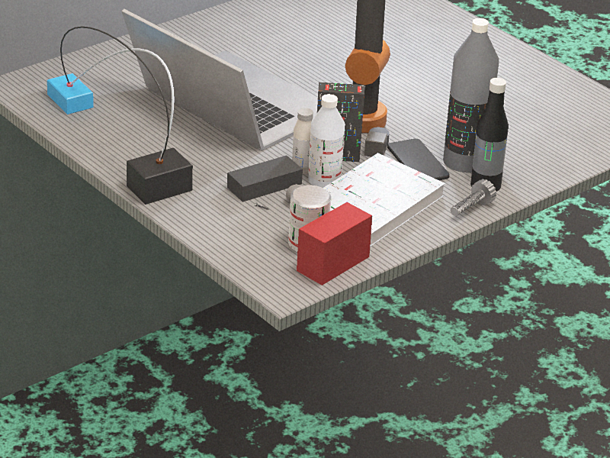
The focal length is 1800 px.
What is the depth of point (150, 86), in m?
3.765
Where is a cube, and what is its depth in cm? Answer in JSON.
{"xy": [375, 143], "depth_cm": 358.0}
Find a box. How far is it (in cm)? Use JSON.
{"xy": [334, 243], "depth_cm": 319.7}
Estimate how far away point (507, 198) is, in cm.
349.6
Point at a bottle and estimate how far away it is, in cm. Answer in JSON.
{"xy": [469, 95], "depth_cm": 347.1}
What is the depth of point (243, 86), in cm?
346.8
